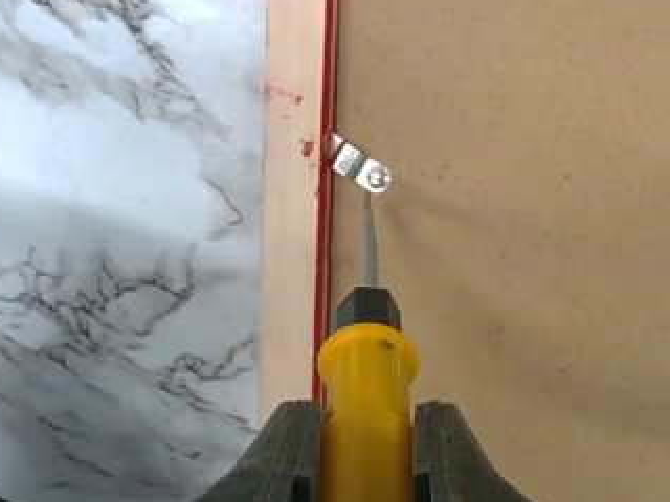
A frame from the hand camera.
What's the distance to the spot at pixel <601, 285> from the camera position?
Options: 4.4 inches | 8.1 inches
8.1 inches

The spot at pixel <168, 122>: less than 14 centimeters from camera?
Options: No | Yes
No

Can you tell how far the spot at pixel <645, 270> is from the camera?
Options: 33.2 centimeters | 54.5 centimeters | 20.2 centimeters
20.2 centimeters

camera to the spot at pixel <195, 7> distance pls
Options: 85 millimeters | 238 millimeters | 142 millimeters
238 millimeters

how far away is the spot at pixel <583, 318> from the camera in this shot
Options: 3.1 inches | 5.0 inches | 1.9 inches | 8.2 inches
8.2 inches

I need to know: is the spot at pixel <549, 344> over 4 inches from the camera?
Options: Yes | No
Yes

